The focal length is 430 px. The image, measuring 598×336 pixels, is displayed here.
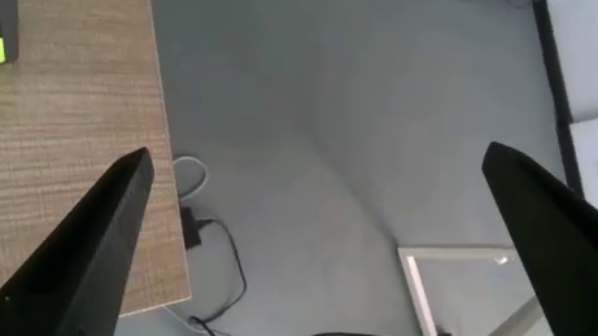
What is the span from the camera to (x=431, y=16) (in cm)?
176.7

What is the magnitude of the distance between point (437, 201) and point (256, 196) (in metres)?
0.79

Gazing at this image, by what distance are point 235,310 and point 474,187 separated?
115.7 centimetres

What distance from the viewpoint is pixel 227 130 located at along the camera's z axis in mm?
1148

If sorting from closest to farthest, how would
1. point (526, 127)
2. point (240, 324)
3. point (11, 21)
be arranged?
1. point (11, 21)
2. point (240, 324)
3. point (526, 127)

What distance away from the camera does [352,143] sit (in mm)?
1405

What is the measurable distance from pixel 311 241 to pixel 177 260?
3.333ft

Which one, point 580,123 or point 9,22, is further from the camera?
point 580,123

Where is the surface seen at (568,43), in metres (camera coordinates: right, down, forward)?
(1.482, -0.685, 2.384)

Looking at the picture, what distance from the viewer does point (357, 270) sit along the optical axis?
52.96 inches

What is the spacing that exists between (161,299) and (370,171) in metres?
1.23

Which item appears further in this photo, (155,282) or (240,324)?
(240,324)

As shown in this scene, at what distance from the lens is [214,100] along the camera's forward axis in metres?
1.14

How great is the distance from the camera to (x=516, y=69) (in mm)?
2101

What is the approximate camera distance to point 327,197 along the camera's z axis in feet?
4.30

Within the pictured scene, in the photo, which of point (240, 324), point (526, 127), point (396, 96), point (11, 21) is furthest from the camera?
point (526, 127)

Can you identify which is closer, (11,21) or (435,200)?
(11,21)

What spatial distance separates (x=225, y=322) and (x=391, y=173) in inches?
30.20

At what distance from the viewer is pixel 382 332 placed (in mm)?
1360

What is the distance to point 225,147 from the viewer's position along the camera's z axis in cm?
113.5

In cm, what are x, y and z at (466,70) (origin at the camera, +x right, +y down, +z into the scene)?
(71.8, -41.9, 185.6)

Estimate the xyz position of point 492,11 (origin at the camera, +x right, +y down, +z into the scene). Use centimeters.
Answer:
(91.6, -74.6, 205.4)

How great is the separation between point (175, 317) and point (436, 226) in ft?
3.35
